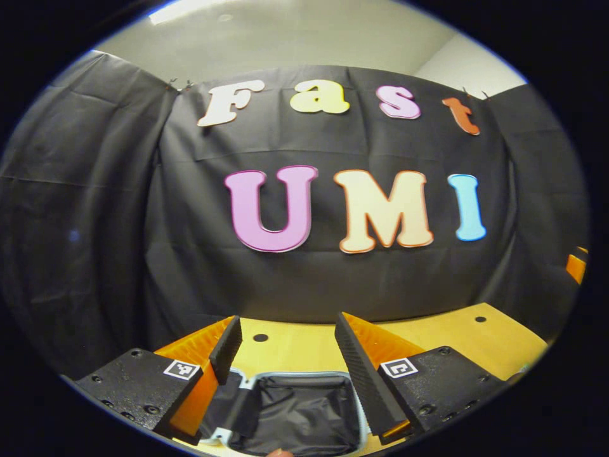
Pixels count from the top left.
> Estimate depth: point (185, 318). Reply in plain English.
The camera is 671 mm from point (185, 318).
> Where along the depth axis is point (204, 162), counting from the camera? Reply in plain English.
It's about 668 mm away.
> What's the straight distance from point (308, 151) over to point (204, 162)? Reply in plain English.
About 394 mm, straight-line.
